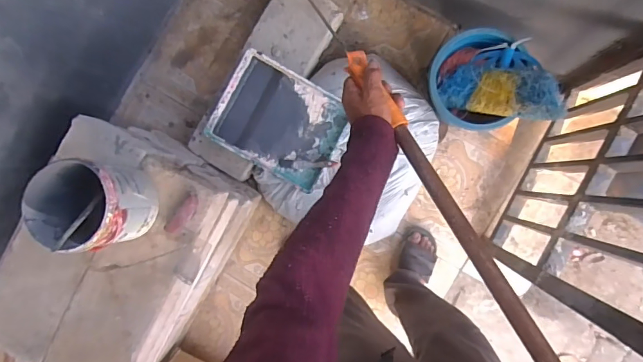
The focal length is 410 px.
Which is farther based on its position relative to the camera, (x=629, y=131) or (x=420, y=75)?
(x=420, y=75)

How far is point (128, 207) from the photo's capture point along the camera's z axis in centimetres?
84.4

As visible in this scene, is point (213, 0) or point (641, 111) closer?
point (641, 111)

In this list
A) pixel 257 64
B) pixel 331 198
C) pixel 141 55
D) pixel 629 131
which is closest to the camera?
pixel 331 198

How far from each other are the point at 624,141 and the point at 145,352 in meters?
1.186

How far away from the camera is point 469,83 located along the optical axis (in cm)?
107.8

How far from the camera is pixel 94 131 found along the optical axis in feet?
3.348

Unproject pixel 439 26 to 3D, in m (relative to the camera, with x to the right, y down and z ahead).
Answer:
(0.372, -0.487, 1.304)

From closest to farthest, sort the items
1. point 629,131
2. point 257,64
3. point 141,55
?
point 629,131
point 257,64
point 141,55

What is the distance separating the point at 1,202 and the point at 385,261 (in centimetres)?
115.7

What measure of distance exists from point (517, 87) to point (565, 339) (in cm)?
96.4

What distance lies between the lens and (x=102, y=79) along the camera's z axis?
4.234ft

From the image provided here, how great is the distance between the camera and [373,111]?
1.712ft

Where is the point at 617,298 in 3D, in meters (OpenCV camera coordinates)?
(1.047, 0.415, 1.463)

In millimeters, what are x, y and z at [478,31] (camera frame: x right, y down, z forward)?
(405, -385, 1069)

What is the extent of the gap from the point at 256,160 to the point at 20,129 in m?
0.643

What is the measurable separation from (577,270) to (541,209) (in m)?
0.389

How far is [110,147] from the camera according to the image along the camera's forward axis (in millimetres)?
991

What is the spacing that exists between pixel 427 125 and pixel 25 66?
1057 millimetres

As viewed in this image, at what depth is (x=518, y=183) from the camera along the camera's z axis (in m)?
1.209

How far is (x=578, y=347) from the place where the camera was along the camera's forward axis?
4.752ft

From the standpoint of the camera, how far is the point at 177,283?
1.021m

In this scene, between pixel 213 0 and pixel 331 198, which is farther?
pixel 213 0
